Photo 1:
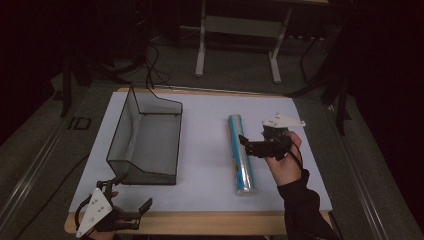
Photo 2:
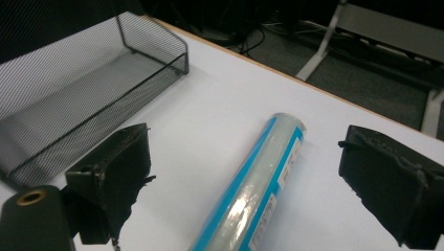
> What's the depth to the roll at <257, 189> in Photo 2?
9.5 inches or so.
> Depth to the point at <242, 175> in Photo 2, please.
Close to 10.0 inches.
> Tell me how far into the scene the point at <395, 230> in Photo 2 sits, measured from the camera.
Its depth is about 2.6 inches.
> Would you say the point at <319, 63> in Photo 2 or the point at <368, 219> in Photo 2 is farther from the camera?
The point at <319, 63> in Photo 2, I'd say.
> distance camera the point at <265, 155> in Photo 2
That's 10.6 inches.
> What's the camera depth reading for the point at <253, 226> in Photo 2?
Somewhere near 8.6 inches.
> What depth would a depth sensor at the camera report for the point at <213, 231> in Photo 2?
It's about 8.3 inches away.
